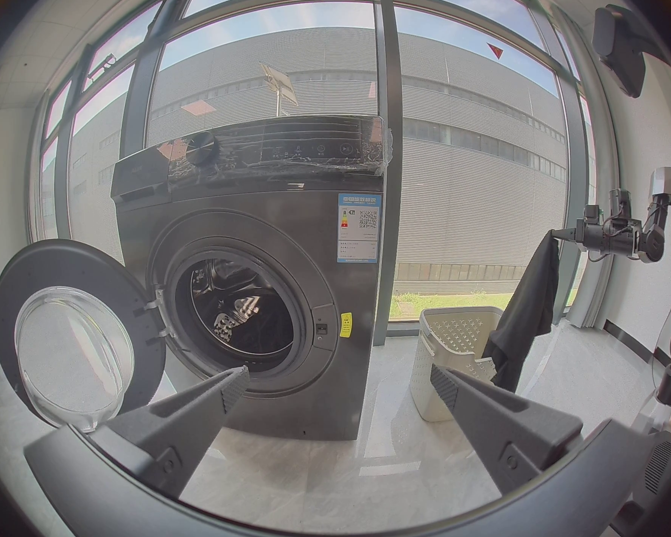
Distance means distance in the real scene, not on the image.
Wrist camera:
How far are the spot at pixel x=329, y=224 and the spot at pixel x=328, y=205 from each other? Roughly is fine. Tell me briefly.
approx 3 centimetres

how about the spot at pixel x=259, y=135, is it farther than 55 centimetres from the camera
No.

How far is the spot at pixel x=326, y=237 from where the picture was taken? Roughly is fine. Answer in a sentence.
I'd estimate 31 centimetres.

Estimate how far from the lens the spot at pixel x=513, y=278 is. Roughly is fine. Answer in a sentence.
I'd say 102 centimetres.

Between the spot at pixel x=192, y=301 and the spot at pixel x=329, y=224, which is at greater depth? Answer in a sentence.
The spot at pixel x=192, y=301 is farther.

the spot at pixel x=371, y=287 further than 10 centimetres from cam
Yes.

